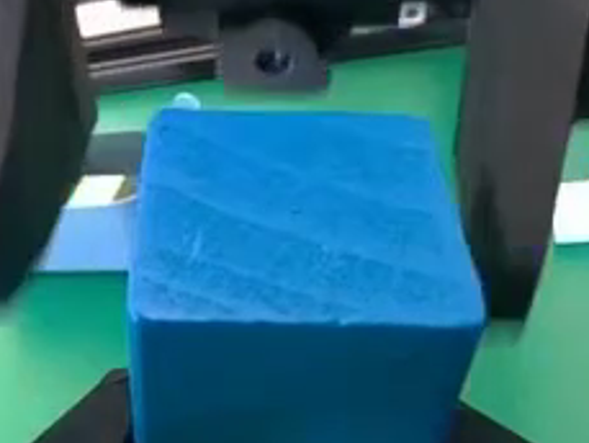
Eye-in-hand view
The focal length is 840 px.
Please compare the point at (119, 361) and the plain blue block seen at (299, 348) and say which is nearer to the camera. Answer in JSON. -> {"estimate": "plain blue block seen at (299, 348)"}
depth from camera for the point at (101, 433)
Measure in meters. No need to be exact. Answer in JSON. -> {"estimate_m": 0.08}
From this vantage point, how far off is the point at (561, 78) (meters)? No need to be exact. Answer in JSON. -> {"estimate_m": 0.09}
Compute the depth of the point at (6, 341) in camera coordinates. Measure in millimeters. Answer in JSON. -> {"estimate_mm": 444}
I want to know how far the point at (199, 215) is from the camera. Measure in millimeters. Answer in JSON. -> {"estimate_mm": 74}
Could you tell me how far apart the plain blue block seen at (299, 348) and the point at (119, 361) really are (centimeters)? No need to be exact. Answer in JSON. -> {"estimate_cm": 36}
